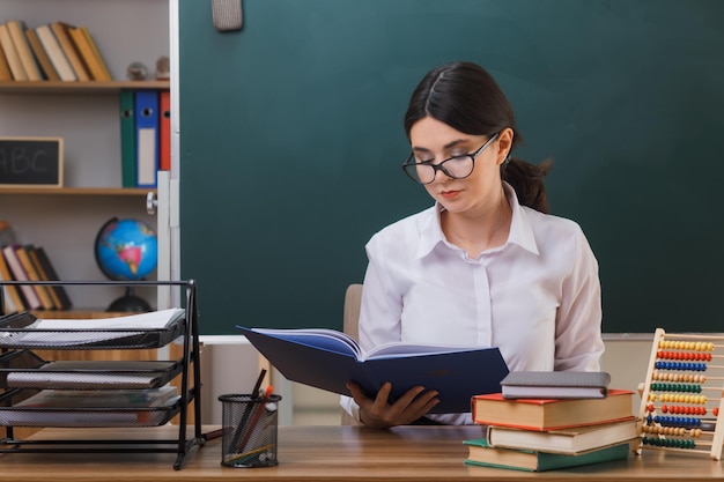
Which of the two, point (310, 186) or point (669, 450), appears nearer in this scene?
point (669, 450)

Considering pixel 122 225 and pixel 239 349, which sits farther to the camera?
pixel 122 225

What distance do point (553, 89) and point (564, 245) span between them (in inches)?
38.0

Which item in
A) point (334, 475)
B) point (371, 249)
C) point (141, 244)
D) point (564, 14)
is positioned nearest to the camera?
point (334, 475)

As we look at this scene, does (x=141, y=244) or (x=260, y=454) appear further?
(x=141, y=244)

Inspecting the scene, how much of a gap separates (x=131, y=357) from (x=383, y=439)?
227 centimetres

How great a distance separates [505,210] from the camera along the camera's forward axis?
201 centimetres

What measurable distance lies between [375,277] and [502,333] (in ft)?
0.97

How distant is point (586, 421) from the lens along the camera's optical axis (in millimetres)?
1312

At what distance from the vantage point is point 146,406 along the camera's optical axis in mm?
1377

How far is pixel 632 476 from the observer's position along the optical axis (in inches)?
49.5

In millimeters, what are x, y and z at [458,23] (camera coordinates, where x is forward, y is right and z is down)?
(2797, 282, -634)

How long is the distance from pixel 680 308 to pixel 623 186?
0.39 meters

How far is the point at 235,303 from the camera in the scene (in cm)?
280

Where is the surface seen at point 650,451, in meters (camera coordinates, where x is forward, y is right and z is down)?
(1.46, 0.44, 0.32)

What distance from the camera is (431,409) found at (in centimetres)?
169

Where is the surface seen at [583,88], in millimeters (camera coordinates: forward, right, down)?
(2795, 646, -445)

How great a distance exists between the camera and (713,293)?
2.78 metres

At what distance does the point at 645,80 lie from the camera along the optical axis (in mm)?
2793

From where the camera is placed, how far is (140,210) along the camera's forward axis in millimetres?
4438

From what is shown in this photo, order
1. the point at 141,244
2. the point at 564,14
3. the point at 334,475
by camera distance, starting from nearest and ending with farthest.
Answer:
the point at 334,475 < the point at 564,14 < the point at 141,244

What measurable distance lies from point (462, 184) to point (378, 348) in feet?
1.46

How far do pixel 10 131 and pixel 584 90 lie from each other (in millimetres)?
2796
